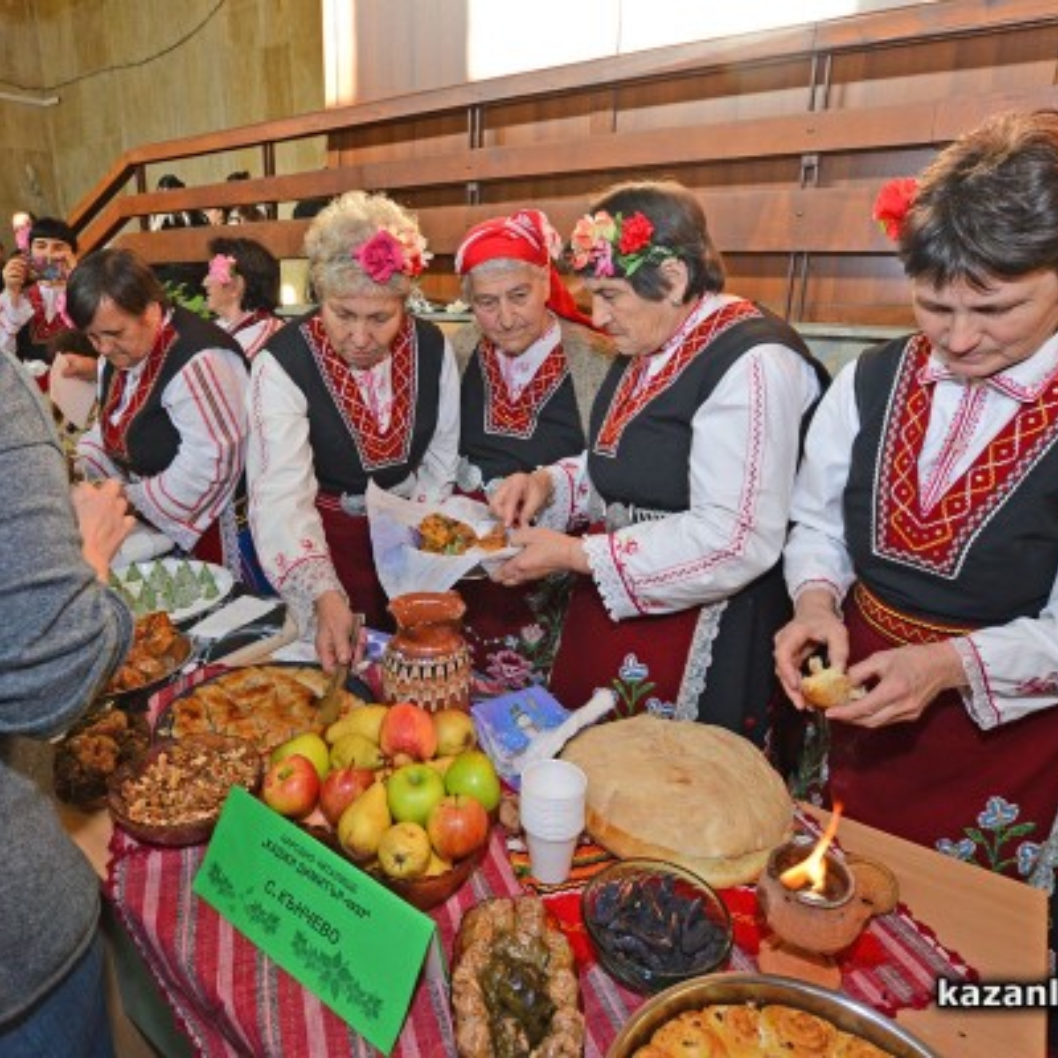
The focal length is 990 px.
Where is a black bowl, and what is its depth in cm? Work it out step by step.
Position in the image: (654, 924)
Opposite edges: (583, 897), (728, 950)
Apparent span = sqrt((728 - 583)**2 + (950 - 897)**2) = 154 px
Actual span ~ 16.5 cm
Distance from the camera = focal length * actual span / apparent span = 990 * 16.5 / 154 = 106.1 cm
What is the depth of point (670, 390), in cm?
176.2
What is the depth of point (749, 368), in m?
1.66
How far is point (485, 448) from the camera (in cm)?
239.8
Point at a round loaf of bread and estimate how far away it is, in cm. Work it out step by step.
Position in the image: (683, 797)
Opposite edges: (564, 749), (786, 837)
Apparent span = sqrt((786 - 564)**2 + (837 - 749)**2) = 239 px
Actual span ~ 29.4 cm
Distance from the camera = focal length * actual span / apparent span = 990 * 29.4 / 239 = 121.8 cm
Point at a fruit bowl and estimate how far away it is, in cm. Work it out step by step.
Position in the image: (411, 887)
Opposite edges: (305, 829), (461, 884)
Apparent span = sqrt((461 - 305)**2 + (884 - 829)**2) = 165 px
Actual span ~ 18.8 cm
Distance from the camera = focal length * actual span / apparent span = 990 * 18.8 / 165 = 112.8 cm
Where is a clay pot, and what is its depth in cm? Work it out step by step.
Position in the image: (427, 651)
Opposite edges: (424, 593), (432, 710)
Apparent span = sqrt((432 - 424)**2 + (710 - 593)**2) = 117 px
Actual span ~ 16.9 cm
Distance from the camera = focal length * actual span / apparent span = 990 * 16.9 / 117 = 143.0 cm
